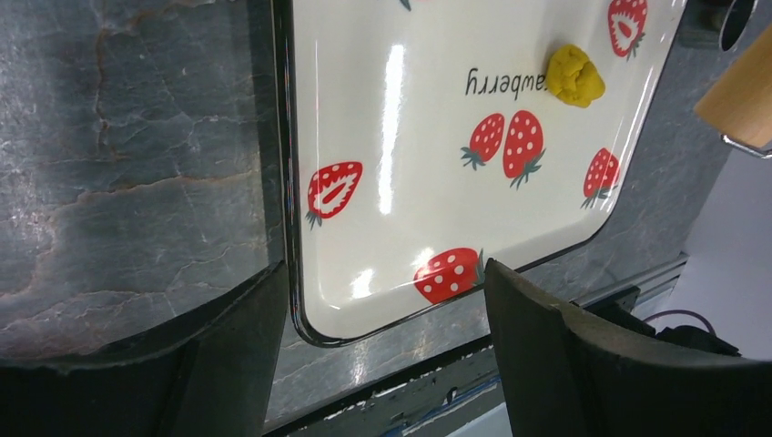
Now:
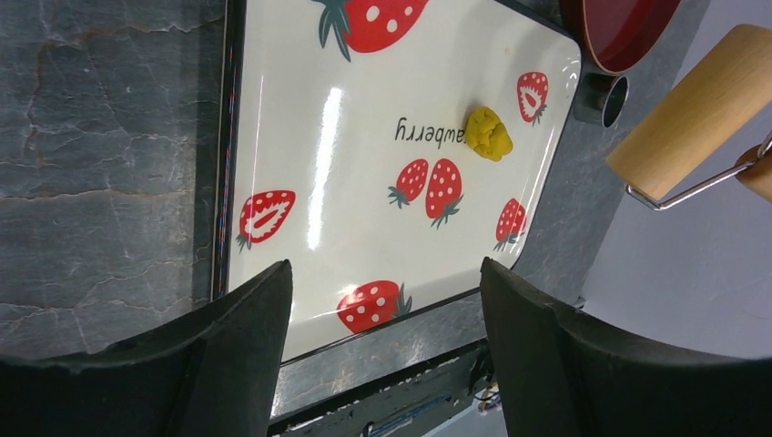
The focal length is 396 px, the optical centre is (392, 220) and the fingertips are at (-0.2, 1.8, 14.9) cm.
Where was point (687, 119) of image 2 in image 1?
out of view
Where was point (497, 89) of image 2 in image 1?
[584, 21]
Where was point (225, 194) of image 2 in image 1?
[290, 173]
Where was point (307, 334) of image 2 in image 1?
[384, 307]
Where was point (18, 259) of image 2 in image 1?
[111, 250]
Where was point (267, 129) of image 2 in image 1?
[326, 99]
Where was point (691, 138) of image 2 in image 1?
out of view
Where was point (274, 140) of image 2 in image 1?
[335, 109]
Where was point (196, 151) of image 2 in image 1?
[257, 129]
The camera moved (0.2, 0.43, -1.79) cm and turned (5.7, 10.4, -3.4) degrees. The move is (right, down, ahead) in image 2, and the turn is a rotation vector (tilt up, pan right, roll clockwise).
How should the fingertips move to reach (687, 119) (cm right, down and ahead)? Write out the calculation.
In image 1: out of view, so can't triangulate
Estimated depth ~ 21.7 cm
Right of the camera ~ 16.4 cm
Down from the camera ~ -5.6 cm
From the fingertips = (right, down, depth) - fingertips = (16.4, -5.6, 21.7) - (-0.2, 1.8, 14.9) = (16.6, -7.4, 6.8) cm
Between the fingers? no
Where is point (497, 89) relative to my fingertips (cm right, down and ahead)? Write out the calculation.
In image 1: (584, 21)
Lens distortion: small
With the camera's turn undone = (584, 21) rotated by (-5.7, -10.4, 3.4) degrees = (505, 88)
Disparity in x = 505 - 497 = 8 px, too small to triangulate
Estimated depth ~ 33.4 cm
Right of the camera = (x - centre x) * depth / focal length = (497 - 392) * 33.4 / 396 = 8.9 cm
Down from the camera = (y - centre y) * depth / focal length = (89 - 220) * 33.4 / 396 = -11.0 cm
From the fingertips = (right, down, depth) - fingertips = (8.9, -11.0, 33.4) - (-0.2, 1.8, 14.9) = (9.1, -12.8, 18.5) cm
Between the fingers? no
